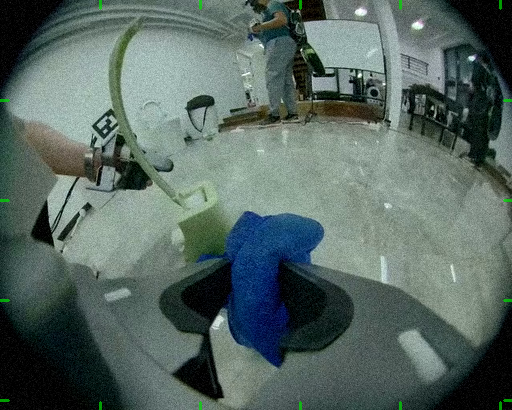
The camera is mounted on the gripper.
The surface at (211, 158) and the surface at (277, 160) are 437 mm apart.
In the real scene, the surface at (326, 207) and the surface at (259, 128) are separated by 1349 mm, point to point.
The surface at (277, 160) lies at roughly 492 mm from the camera.
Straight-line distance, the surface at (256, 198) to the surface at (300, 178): 159 mm.
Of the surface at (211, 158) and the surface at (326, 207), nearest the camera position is the surface at (326, 207).
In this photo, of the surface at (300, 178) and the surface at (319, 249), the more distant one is the surface at (300, 178).
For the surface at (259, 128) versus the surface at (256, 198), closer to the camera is the surface at (256, 198).
